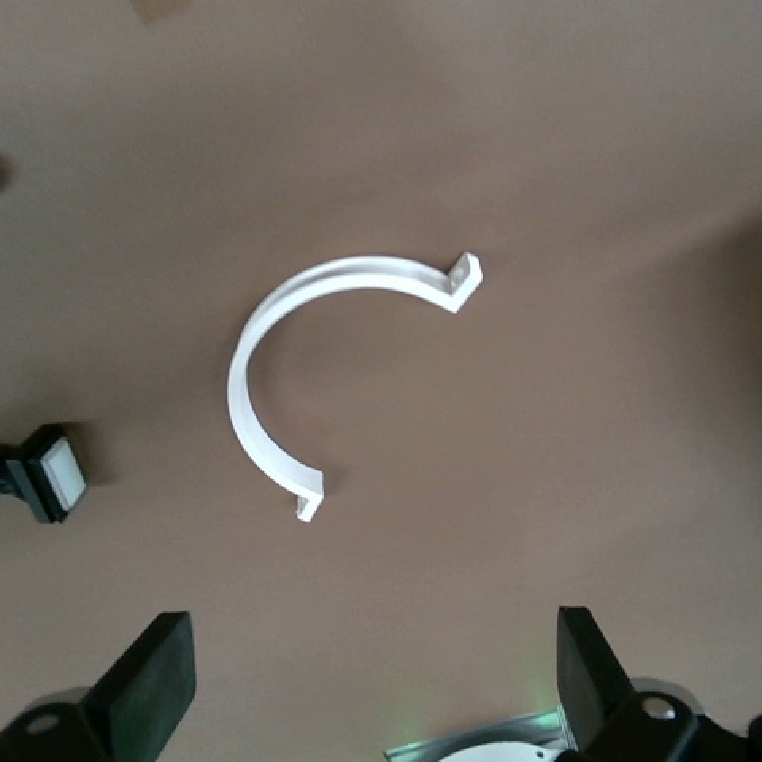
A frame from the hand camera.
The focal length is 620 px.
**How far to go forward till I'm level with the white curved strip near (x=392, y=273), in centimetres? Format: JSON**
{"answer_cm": 17.4}

